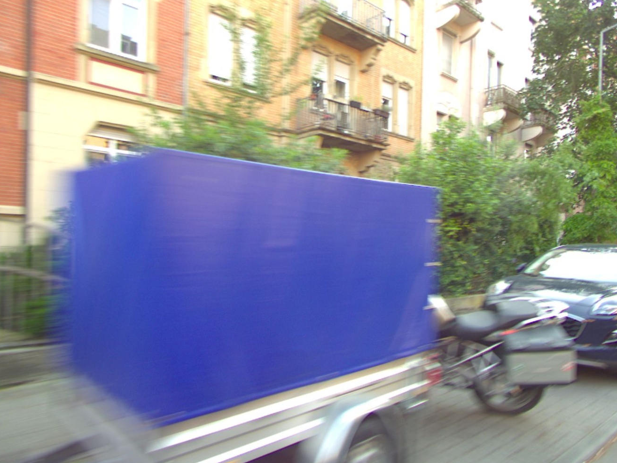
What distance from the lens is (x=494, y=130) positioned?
24532mm

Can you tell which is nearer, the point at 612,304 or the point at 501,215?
the point at 612,304

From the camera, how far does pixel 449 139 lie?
10343 millimetres

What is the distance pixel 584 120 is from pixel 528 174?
5272 mm

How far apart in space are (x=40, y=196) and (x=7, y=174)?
73cm

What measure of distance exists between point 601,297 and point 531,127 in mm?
23061

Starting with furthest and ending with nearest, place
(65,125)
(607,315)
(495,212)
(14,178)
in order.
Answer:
1. (495,212)
2. (65,125)
3. (14,178)
4. (607,315)

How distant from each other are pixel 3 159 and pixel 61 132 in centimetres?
128

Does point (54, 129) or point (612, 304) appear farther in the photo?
point (54, 129)

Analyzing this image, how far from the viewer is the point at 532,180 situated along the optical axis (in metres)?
12.6

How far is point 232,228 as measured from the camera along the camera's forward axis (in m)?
1.93

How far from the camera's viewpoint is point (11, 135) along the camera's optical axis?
9.33 metres

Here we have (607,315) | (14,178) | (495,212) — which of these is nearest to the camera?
(607,315)

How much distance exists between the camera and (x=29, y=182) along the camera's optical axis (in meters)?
9.49

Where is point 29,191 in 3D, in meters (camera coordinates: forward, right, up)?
(9.42, -5.81, 0.81)

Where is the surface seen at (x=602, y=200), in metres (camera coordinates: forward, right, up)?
(15.16, 9.14, 0.90)

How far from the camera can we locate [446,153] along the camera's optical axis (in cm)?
1033

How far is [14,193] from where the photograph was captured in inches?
368

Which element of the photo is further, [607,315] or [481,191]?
[481,191]

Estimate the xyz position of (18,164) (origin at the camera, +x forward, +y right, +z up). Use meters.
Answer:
(9.41, -6.04, 1.33)

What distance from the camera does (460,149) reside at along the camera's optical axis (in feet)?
32.6

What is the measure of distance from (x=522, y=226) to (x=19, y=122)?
12071 millimetres

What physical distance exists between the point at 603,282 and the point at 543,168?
7104 millimetres
